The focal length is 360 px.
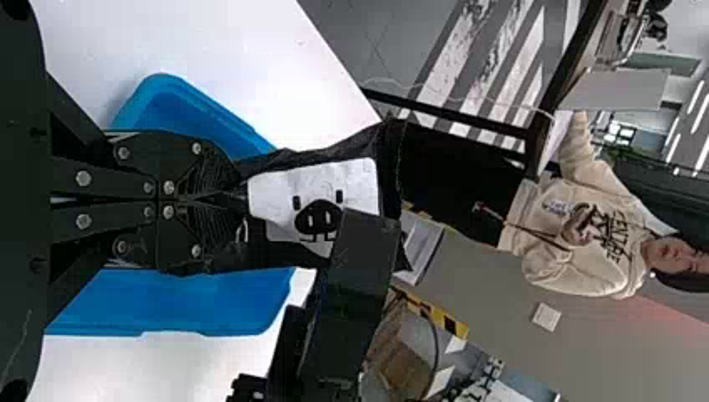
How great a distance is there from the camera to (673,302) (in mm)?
1883

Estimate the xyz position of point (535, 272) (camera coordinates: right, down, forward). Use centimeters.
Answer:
(70.7, 28.3, 140.6)

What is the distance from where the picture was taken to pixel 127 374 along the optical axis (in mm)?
420

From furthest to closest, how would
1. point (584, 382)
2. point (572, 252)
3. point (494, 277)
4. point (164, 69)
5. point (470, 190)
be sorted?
point (494, 277)
point (584, 382)
point (470, 190)
point (572, 252)
point (164, 69)

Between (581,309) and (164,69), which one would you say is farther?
(581,309)

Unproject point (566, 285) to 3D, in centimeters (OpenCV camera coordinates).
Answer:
(82.1, 33.4, 139.7)

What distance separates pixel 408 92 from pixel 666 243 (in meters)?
1.514

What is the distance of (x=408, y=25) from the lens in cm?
203.4

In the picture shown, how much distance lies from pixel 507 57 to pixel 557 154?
2.485 metres

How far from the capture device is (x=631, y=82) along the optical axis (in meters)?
1.123

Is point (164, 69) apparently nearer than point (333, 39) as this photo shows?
Yes

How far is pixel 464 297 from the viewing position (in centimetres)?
228.6

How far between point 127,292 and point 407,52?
80.82 inches

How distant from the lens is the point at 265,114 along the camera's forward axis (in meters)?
0.489

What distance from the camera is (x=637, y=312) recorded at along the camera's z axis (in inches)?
73.97

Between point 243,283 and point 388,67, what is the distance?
5.758 feet

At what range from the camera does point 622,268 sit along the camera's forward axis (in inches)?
53.05

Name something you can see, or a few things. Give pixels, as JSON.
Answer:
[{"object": "held packet", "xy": [276, 196]}]
